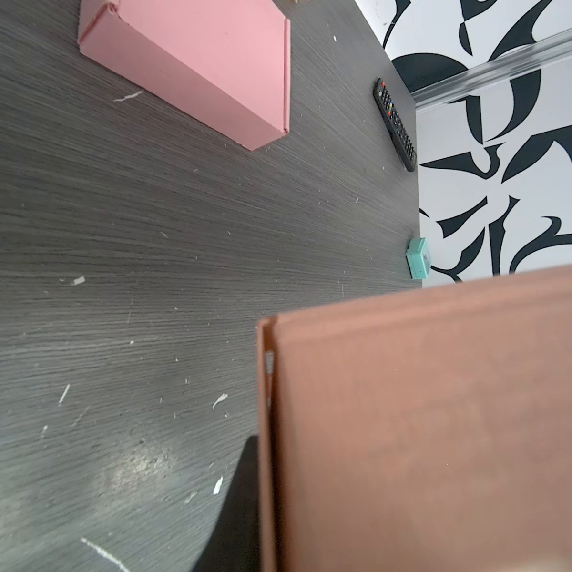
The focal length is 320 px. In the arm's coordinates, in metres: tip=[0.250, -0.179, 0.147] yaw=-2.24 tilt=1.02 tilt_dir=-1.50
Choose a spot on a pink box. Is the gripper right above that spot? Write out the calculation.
Pink box: pixel (206, 52)
Where the gripper would land: (82, 396)
Error right in the picture ≈ 0.039 m
Error up in the picture ≈ 0.200 m
Picture right, in the arm's axes = (cos(yaw), sin(yaw)) = (cos(-2.24), sin(-2.24)) = (-0.620, -0.784)
Picture up, in the arm's axes = (-sin(yaw), cos(yaw)) = (0.784, -0.620)
Move = error right × picture right + error up × picture up = 0.039 × (-0.620, -0.784) + 0.200 × (0.784, -0.620) = (0.133, -0.155) m
New position = tip + move = (0.250, -0.179) + (0.133, -0.155) = (0.383, -0.334) m
Length of the move = √(0.133² + (-0.155)²) = 0.204 m
Lined up (within 0.02 m)? 0.204 ≥ 0.02, so no
